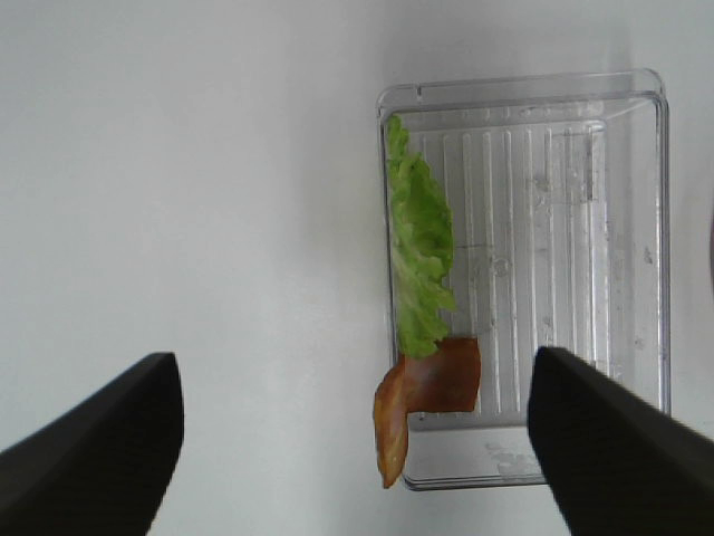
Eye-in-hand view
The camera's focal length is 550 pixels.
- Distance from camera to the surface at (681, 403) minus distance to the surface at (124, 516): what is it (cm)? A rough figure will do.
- 23 centimeters
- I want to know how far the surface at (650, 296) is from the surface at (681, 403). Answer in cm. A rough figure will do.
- 7 centimeters
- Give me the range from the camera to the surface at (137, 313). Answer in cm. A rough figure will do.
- 32 centimeters
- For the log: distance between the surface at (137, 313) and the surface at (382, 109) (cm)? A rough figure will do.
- 18 centimeters
